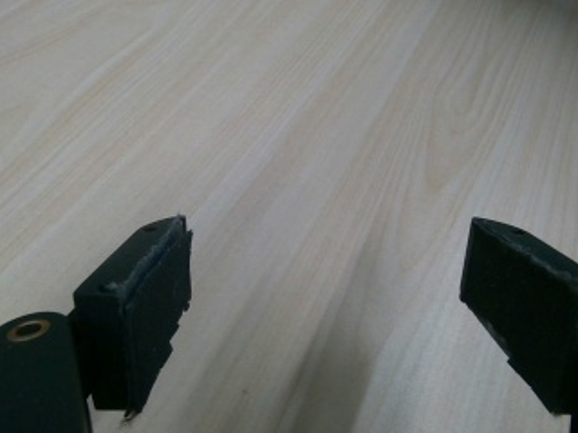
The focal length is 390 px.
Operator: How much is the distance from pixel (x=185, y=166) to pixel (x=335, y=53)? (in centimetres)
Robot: approx 10.4 cm
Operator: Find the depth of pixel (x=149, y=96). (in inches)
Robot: 7.0 in.
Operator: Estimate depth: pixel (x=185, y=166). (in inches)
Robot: The depth is 6.4 in.
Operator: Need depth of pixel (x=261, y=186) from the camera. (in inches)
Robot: It's roughly 6.3 in from the lens.
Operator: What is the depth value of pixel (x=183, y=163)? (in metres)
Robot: I'd estimate 0.162 m.
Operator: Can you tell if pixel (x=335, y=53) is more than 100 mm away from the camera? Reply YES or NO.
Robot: YES
